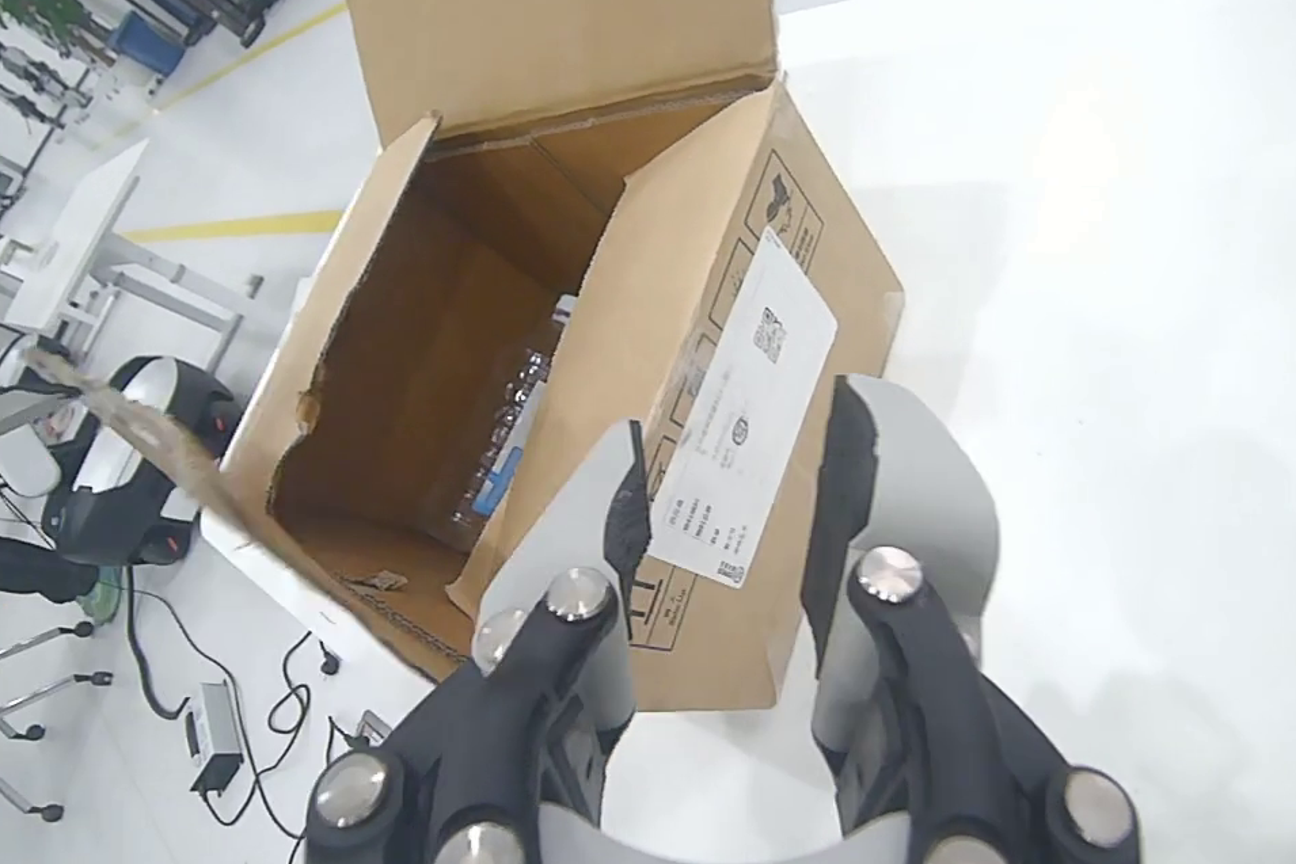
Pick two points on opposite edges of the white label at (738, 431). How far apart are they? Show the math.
Actual size ≈ 12.6 cm
Opposite edges: (688, 569), (799, 269)
Apparent size = √((799 - 688)² + (569 - 269)²) = 320 px
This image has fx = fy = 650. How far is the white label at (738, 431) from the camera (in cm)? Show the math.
Depth = focal length · actual size / apparent size = 650 · 12.6 / 320 = 25.6 cm
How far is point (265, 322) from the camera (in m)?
2.34
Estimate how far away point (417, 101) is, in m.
0.35
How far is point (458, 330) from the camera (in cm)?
46.7
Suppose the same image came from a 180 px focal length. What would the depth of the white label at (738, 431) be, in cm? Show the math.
Depth = focal length · actual size / apparent size = 180 · 12.6 / 320 = 7.1 cm
